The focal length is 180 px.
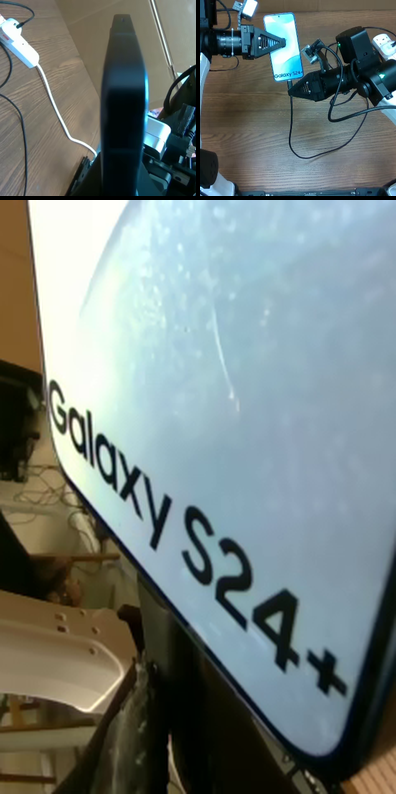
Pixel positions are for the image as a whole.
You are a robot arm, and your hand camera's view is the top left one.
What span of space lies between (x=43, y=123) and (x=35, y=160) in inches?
4.78

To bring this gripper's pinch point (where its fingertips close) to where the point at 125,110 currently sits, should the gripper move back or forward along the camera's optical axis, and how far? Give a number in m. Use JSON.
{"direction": "back", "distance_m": 0.049}

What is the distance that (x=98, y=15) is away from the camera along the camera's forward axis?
2.921ft

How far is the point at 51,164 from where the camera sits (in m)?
0.57

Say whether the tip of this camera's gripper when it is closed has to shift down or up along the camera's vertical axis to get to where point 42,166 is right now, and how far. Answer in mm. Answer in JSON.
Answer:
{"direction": "down", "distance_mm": 171}

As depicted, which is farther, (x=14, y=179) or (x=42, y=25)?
(x=42, y=25)

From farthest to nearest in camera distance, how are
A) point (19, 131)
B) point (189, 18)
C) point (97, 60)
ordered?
1. point (97, 60)
2. point (189, 18)
3. point (19, 131)

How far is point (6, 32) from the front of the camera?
49.1 centimetres

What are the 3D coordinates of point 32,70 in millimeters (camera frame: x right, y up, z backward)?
(-222, 95, -617)

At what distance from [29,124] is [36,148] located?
74 millimetres

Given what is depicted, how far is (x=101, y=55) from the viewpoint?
3.188ft

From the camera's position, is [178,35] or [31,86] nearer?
[31,86]

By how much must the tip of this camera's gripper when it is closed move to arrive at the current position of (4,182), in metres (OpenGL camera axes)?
(-0.224, -0.163, -0.329)

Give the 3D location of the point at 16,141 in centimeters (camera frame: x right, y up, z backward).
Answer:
(-21.7, -11.7, -48.4)

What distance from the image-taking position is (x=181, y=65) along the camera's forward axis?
88.9 centimetres

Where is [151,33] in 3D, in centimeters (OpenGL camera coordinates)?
(26.5, 31.9, -86.3)

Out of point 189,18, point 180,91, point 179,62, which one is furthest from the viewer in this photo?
point 179,62

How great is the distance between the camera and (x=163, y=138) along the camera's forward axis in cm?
15.3

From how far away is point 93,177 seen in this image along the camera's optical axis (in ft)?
0.21

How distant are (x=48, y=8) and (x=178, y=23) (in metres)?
0.61

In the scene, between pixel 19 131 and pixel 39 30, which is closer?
pixel 19 131

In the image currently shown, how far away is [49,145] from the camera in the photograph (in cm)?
59.0

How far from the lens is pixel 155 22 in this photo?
0.84m

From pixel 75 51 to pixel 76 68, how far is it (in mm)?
114

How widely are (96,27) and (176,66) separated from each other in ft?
1.51

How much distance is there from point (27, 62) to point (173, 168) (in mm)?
538

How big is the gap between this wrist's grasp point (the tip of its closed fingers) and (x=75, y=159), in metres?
0.64
